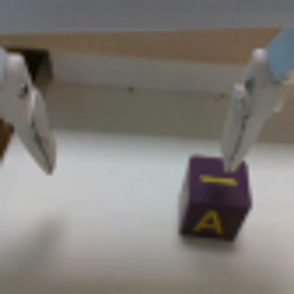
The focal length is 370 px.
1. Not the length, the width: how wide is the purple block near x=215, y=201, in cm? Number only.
3.7
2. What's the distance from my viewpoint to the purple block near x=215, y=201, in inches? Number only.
7.6
